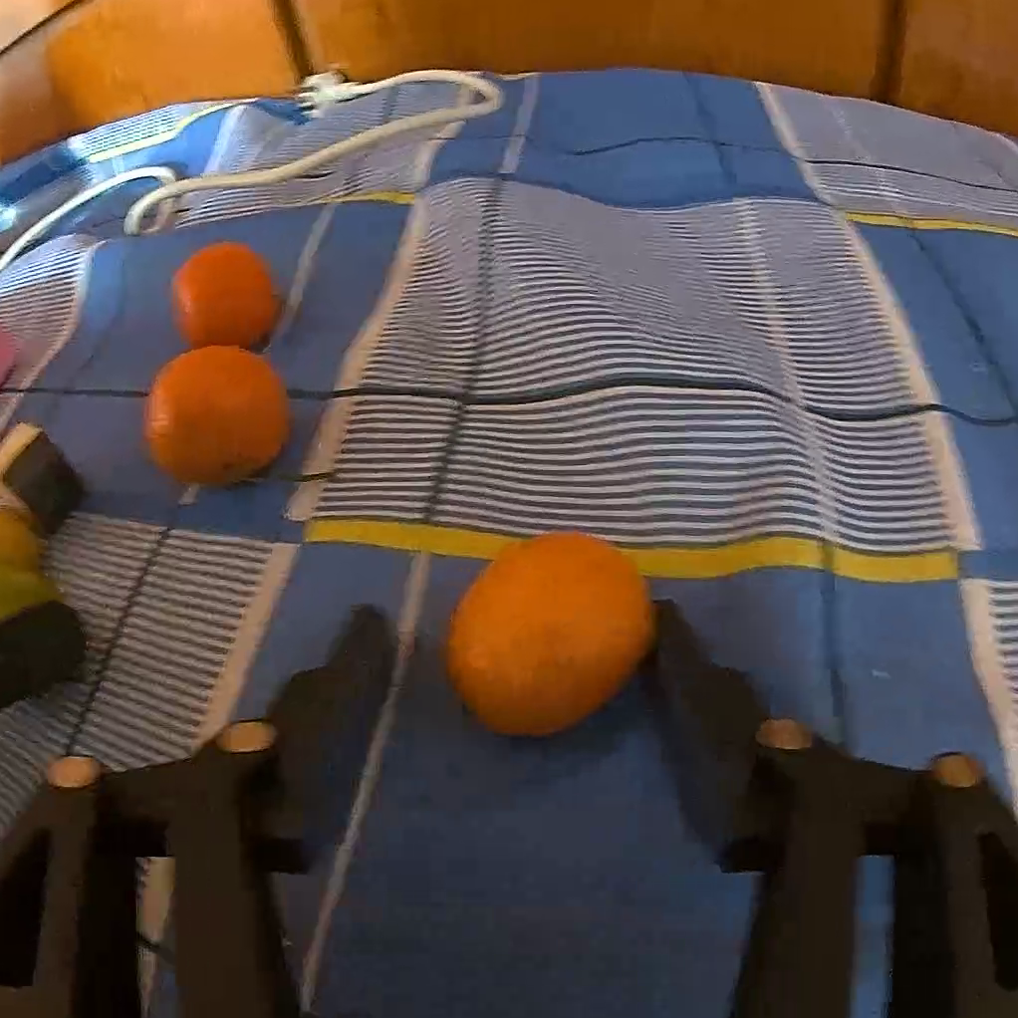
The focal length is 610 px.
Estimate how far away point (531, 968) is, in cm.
7.8
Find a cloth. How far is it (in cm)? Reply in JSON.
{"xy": [954, 435], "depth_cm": 13.6}
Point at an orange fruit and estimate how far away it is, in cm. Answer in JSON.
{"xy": [551, 629], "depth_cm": 9.8}
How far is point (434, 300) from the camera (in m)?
0.196
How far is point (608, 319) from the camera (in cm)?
18.0
